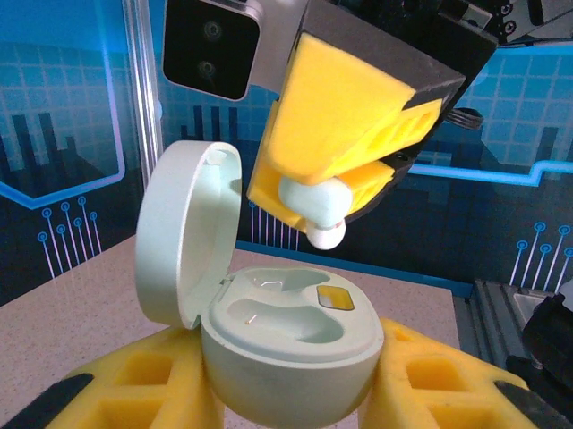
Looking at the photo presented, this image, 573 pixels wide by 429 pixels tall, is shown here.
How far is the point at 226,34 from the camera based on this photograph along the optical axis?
15.1 cm

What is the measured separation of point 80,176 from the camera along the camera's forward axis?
2.195 feet

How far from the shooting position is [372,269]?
2.378 feet

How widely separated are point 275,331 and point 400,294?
1.956ft

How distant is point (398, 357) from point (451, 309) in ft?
1.915

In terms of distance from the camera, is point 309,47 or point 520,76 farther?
point 520,76

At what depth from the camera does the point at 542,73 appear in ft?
1.754

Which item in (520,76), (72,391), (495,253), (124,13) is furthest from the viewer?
(124,13)

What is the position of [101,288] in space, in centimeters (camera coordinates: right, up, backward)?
(-33.1, -13.3, -61.9)

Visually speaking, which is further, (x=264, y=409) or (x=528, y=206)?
(x=528, y=206)

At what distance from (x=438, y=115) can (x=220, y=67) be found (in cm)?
9.9

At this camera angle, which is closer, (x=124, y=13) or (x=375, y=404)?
(x=375, y=404)

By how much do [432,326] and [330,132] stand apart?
1.770ft

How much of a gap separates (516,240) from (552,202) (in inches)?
3.41

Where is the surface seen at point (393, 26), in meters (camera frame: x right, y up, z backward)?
(0.039, 0.069, -0.127)

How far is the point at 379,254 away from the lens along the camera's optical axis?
72.2 centimetres

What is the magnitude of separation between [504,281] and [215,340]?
2.392ft

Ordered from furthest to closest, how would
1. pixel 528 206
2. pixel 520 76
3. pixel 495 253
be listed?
1. pixel 495 253
2. pixel 528 206
3. pixel 520 76

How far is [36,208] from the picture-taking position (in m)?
0.599

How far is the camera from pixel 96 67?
2.182 ft

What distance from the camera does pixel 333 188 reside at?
0.094m

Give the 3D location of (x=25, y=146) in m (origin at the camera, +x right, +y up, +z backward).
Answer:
(-0.429, 0.112, -0.567)

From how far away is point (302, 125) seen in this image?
8.9 centimetres
